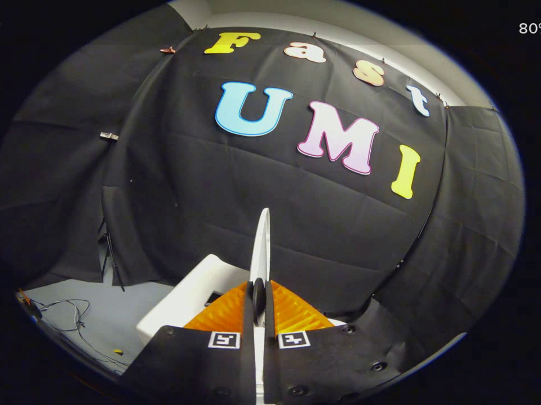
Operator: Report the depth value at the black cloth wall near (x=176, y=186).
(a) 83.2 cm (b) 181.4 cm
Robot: a
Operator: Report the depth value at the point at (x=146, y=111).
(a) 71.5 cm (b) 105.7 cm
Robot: a
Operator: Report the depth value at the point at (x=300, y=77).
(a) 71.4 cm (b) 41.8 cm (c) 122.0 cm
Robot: a
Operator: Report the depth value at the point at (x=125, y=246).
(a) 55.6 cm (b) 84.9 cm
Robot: b
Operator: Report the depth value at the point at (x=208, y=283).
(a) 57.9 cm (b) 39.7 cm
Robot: b
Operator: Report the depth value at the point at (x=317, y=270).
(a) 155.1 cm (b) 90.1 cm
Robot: b
